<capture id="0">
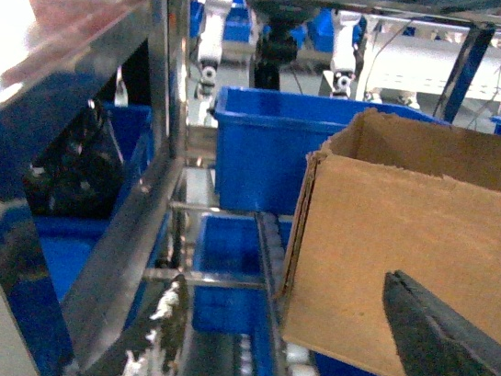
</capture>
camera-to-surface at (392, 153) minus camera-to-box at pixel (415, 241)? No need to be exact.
11 inches
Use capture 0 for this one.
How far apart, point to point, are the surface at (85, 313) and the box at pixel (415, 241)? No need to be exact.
13 inches
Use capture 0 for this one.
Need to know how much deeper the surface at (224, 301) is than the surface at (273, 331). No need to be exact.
17 inches
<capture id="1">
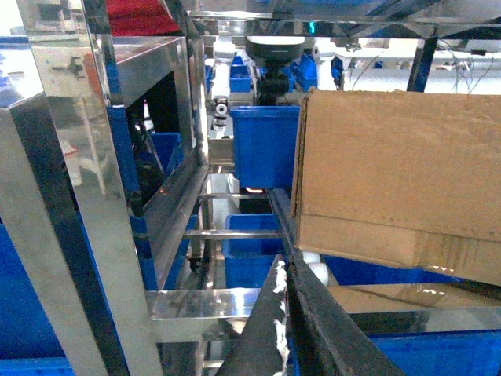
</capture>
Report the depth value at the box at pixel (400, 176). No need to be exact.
14 inches
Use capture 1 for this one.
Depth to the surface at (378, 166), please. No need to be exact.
14 inches
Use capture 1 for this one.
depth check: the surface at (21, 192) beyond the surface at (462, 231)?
no
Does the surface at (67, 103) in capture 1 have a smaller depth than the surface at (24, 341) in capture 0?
no
